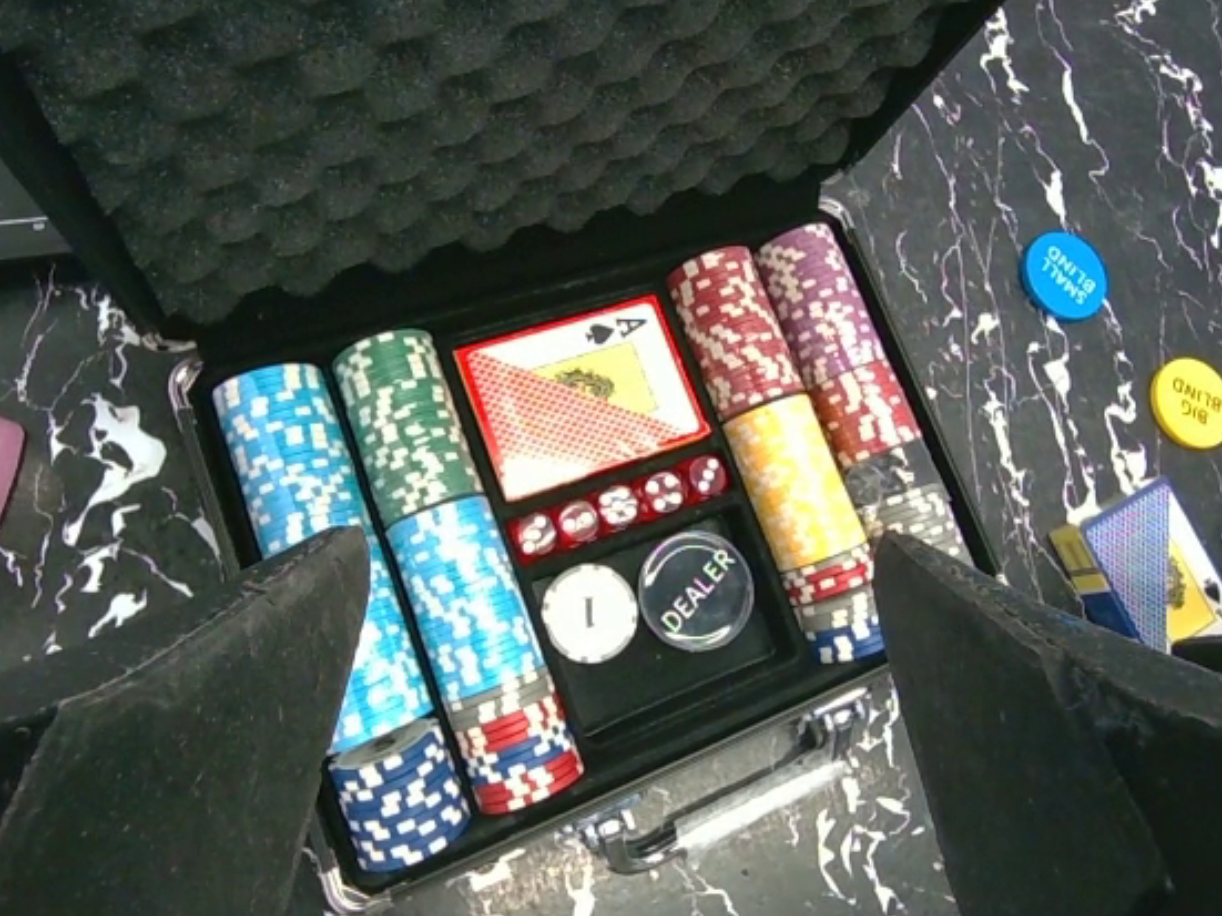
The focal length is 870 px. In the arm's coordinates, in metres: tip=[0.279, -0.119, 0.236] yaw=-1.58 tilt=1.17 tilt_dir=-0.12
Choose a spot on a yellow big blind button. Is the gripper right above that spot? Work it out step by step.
Yellow big blind button: at (1192, 402)
Going straight down, the gripper lands at: (497, 631)
Gap right in the image ≈ 0.374 m
Gap up in the image ≈ 0.134 m
Image right, in the arm's axes = (cos(yaw), sin(yaw)) = (cos(-1.58), sin(-1.58)) = (-0.009, -1.000)
Image up, in the arm's axes = (-sin(yaw), cos(yaw)) = (1.000, -0.009)
Move = gap right × image right + gap up × image up = 0.374 × (-0.009, -1.000) + 0.134 × (1.000, -0.009) = (0.131, -0.375) m
Goal = tip + move = (0.279, -0.119) + (0.131, -0.375) = (0.410, -0.494) m
Distance to move = √(0.131² + (-0.375)²) = 0.397 m
Lined up (within 0.02 m)? 0.397 ≥ 0.02, so no
